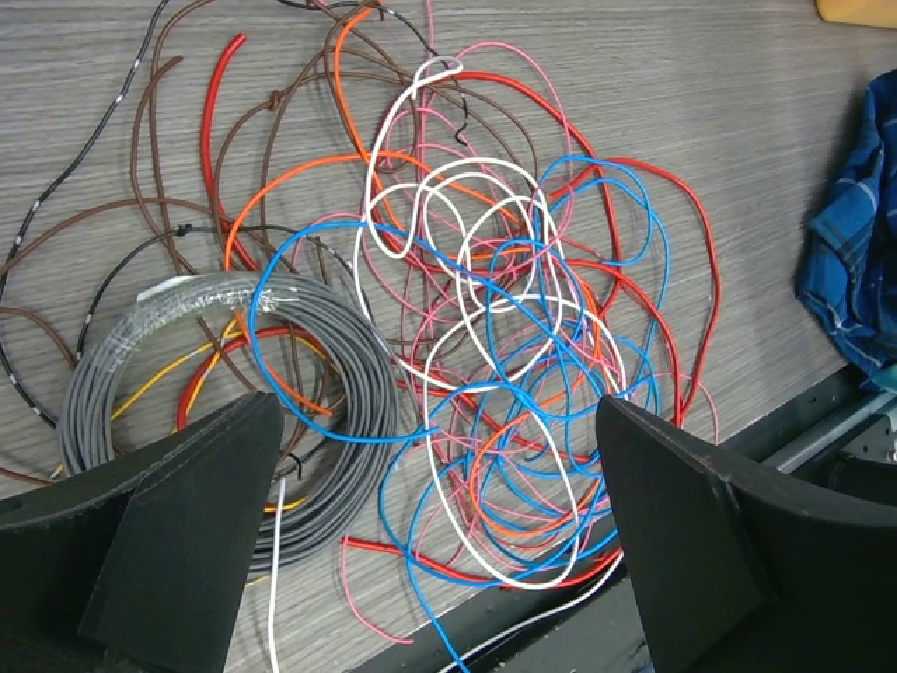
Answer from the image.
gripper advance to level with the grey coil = 65mm.
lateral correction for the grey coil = Left 52mm.
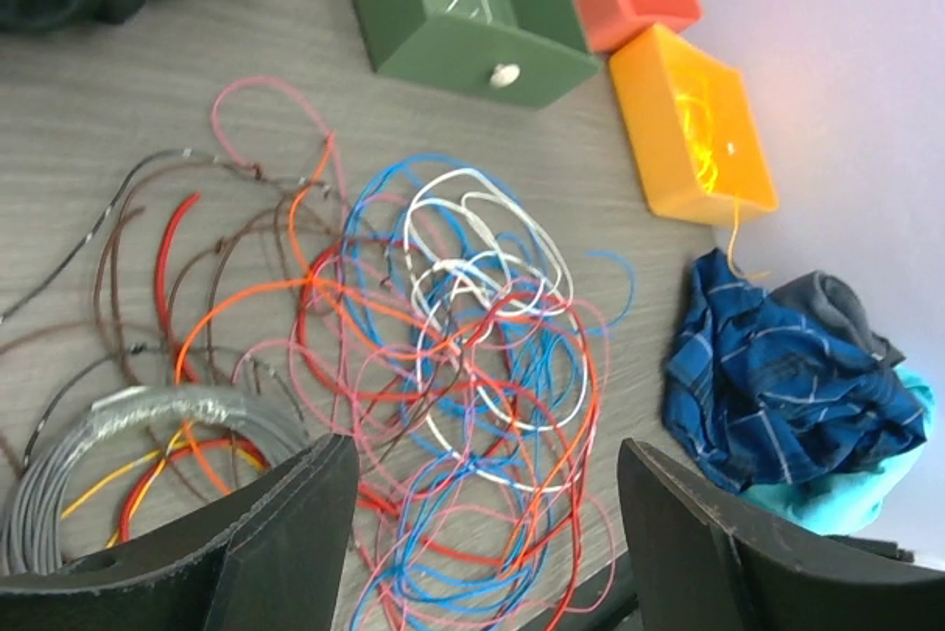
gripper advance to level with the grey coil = 8mm.
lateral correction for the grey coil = Left 156mm.
